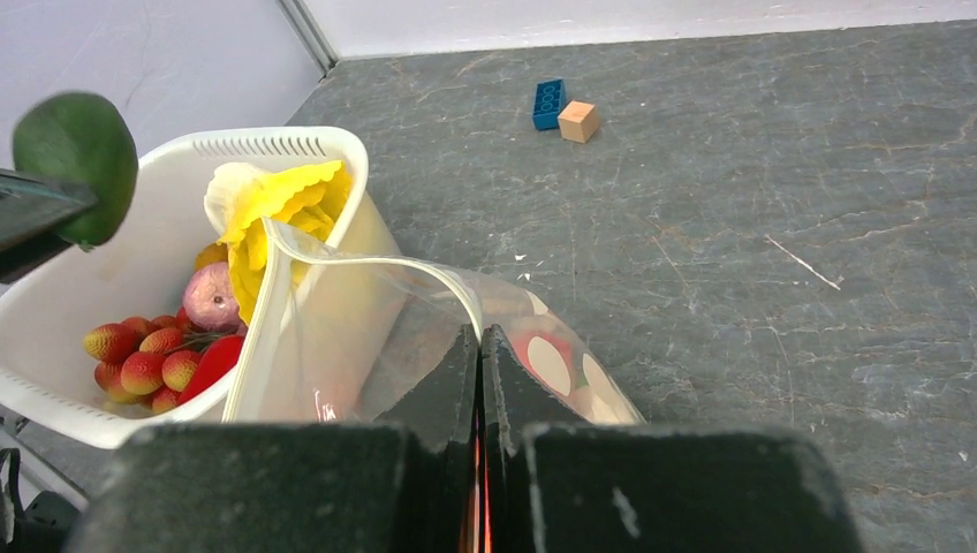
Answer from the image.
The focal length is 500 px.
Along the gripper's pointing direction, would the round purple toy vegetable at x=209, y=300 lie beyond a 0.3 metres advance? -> no
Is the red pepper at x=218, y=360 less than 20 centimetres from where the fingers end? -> no
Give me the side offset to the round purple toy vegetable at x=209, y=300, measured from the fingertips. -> left 275 millimetres
